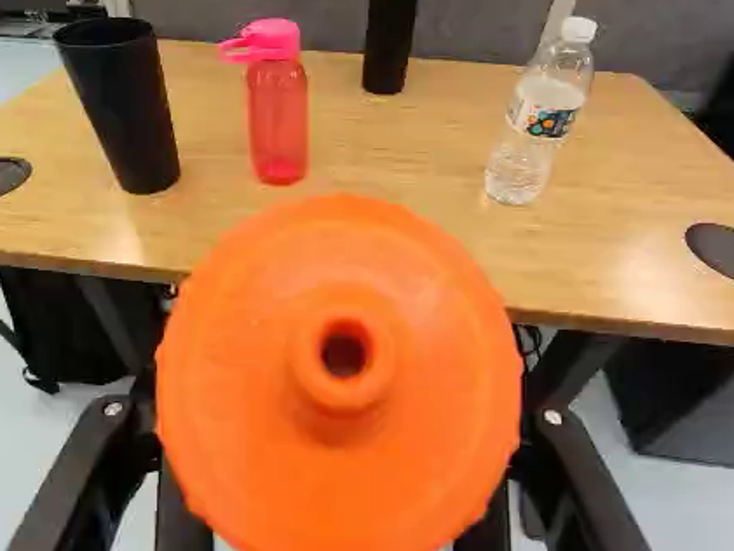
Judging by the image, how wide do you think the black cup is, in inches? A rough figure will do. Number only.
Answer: 3
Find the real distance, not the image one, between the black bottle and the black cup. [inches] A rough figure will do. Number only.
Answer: 16
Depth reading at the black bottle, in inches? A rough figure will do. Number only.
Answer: 23
